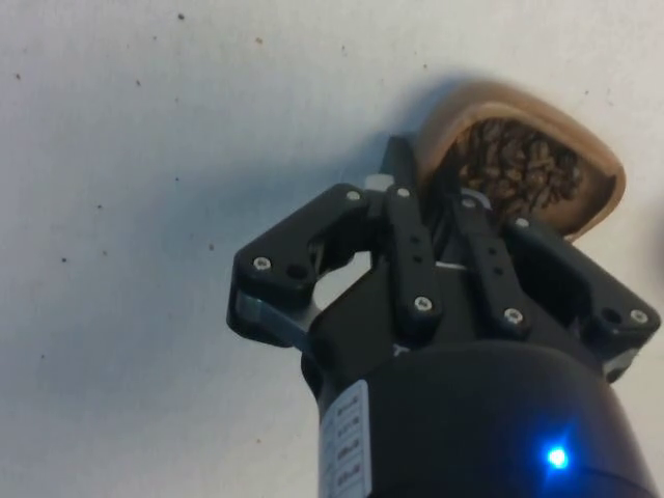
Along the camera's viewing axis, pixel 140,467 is 0.395 m out.
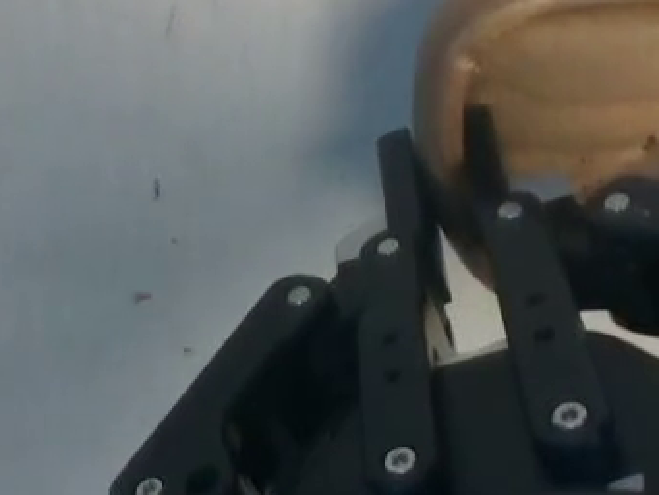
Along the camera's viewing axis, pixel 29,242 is 0.294 m out.
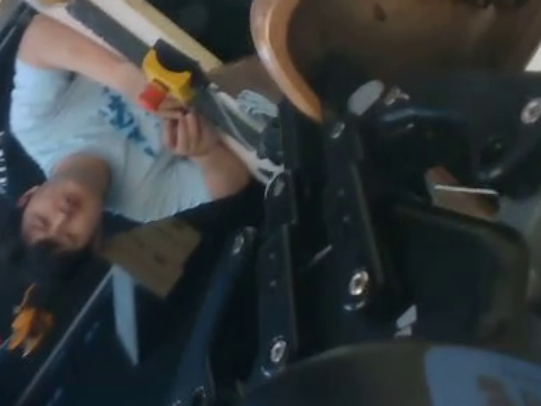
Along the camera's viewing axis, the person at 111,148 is 1.957 m out.
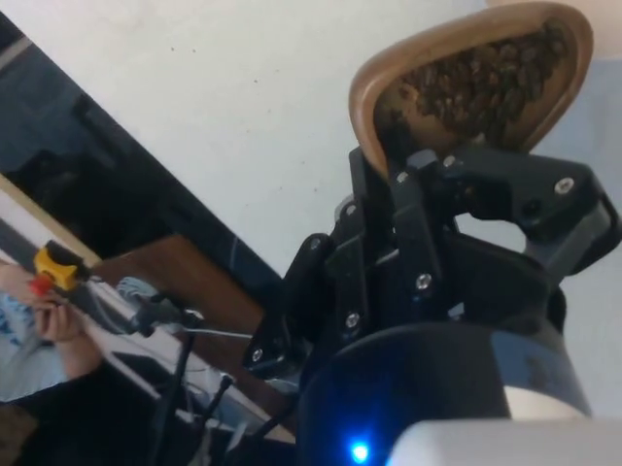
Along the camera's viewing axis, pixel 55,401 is 3.127 m out.
